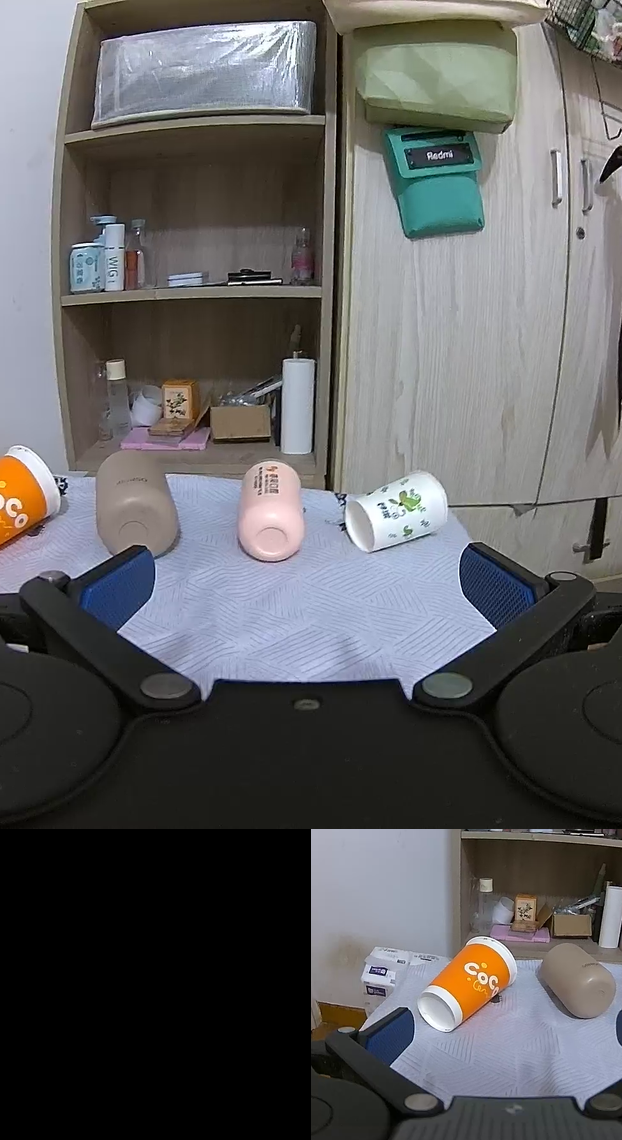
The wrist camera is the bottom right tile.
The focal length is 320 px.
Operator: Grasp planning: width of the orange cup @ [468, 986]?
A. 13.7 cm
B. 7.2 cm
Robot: B. 7.2 cm
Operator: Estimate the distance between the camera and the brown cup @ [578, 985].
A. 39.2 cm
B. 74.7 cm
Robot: A. 39.2 cm
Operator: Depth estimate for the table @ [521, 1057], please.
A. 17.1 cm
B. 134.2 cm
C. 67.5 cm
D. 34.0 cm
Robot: D. 34.0 cm
